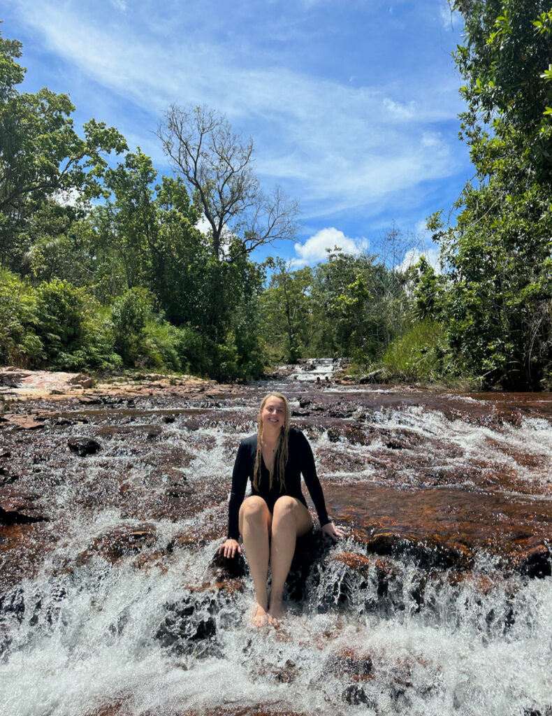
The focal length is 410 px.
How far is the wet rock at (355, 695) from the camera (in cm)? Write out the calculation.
Endpoints: (342, 697), (367, 697)
Real span ≈ 12.3 cm
Apparent span = 367 - 342 = 25 px
Depth = focal length × real span / apparent span = 410 × 12.3 / 25 = 201.7 cm
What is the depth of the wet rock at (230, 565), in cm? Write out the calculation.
Endpoints: (209, 565), (247, 566)
Real span ≈ 25.7 cm
Apparent span = √((247 - 209)² + (566 - 565)²) = 38 px
Depth = focal length × real span / apparent span = 410 × 25.7 / 38 = 277.3 cm
